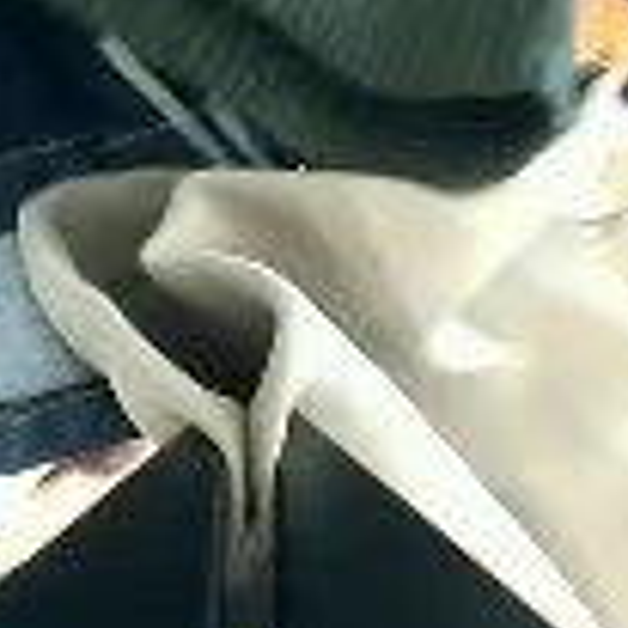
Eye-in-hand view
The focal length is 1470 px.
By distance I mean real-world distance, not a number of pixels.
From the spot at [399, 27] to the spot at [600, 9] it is 3.7 inches.
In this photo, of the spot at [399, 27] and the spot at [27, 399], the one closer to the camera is the spot at [399, 27].
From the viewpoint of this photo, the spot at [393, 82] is 9.4 inches away.
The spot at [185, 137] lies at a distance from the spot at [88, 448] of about 2.7 inches.
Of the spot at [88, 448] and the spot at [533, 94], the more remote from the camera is the spot at [88, 448].
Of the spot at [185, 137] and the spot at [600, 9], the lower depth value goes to the spot at [185, 137].
